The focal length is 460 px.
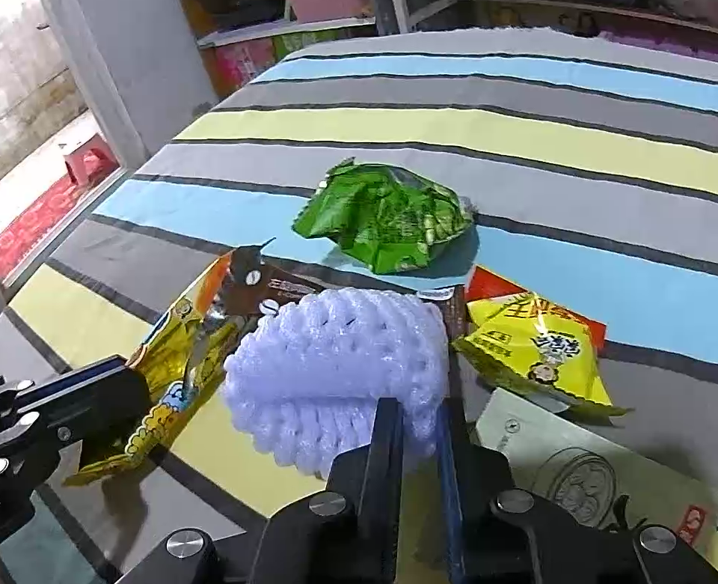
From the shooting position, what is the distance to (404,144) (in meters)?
0.26

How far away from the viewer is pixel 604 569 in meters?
0.06

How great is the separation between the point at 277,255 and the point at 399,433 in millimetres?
138

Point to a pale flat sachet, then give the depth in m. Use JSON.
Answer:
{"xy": [597, 478], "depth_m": 0.109}

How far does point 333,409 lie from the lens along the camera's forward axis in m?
0.12

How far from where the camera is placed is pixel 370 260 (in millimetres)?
192

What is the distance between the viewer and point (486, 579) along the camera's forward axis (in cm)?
6.2

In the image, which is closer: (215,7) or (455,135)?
(455,135)

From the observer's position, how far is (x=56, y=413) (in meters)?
0.13

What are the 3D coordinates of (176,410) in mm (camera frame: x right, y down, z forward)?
(-73, 46, 166)

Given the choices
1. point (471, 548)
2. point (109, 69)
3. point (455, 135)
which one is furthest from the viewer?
point (109, 69)

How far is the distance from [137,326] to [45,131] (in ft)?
12.70

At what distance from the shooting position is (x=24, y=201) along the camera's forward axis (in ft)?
6.88

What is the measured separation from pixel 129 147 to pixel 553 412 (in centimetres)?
147.6

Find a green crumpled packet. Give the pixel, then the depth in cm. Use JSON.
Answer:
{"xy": [388, 216], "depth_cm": 18.5}

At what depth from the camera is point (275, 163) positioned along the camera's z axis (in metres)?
0.29

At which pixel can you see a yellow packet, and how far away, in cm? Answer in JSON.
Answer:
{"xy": [530, 350], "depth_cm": 11.7}

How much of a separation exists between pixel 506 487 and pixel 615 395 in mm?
71

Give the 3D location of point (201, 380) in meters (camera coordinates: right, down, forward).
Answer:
(-0.063, 0.035, 0.173)

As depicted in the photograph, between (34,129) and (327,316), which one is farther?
(34,129)

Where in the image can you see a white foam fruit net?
(336, 373)
